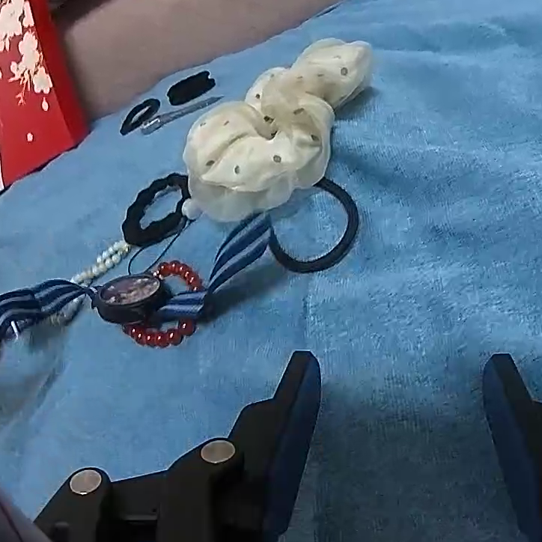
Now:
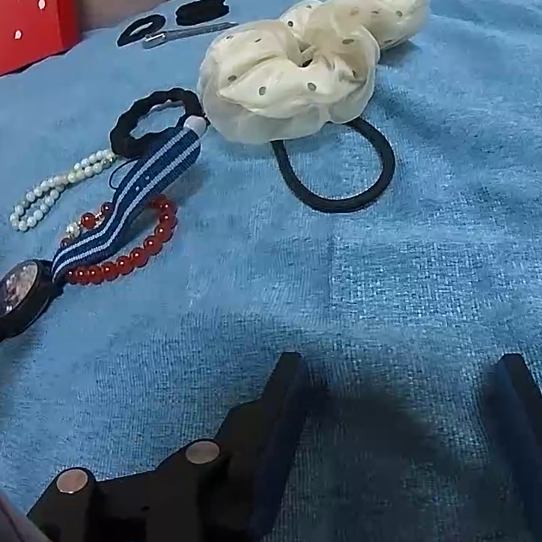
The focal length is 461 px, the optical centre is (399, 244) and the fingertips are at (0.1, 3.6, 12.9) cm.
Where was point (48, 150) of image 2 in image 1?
[72, 247]
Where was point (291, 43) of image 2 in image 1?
[258, 118]
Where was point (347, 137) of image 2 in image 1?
[318, 198]
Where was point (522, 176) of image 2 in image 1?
[471, 207]
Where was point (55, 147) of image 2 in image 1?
[77, 244]
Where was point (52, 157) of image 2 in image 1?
[77, 253]
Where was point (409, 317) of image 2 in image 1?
[375, 359]
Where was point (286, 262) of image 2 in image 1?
[273, 324]
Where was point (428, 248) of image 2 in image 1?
[387, 294]
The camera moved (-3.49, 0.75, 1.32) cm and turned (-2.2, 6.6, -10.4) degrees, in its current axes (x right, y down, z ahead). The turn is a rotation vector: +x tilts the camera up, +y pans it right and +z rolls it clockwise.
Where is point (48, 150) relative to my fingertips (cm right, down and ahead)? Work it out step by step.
Same point in image 1: (72, 247)
Lens distortion: too large to triangulate
Depth ~ 22.9 cm
Right of the camera ~ -22.7 cm
Down from the camera ~ -6.1 cm
Offset = (right, down, depth) - fingertips = (-22.7, -6.1, 22.9) - (0.1, 3.6, 12.9) = (-22.8, -9.7, 10.0) cm
Between the fingers? no
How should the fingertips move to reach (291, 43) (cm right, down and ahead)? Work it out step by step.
Same point in image 1: (258, 118)
Lens distortion: significant, but it mostly cancels in the depth
Without the rotation = (258, 118) rotated by (2.2, -6.6, 10.4) degrees = (224, 64)
Parallax in x = 224 - 291 = -67 px
Pixels from centre = 224 - 399 = -175 px
Depth = (focal length * move right - pixels from centre * move ahead) / parallax = (461 * (-3.49) - (-175) * 1.32) / (-67) = (-1608.89 - (-231)) / (-67) = -1377.89 / (-67) = 20.6 cm
Right of the camera ~ -5.3 cm
Down from the camera ~ -9.8 cm
Offset = (right, down, depth) - fingertips = (-5.3, -9.8, 20.6) - (0.1, 3.6, 12.9) = (-5.4, -13.4, 7.7) cm
Between the fingers? no
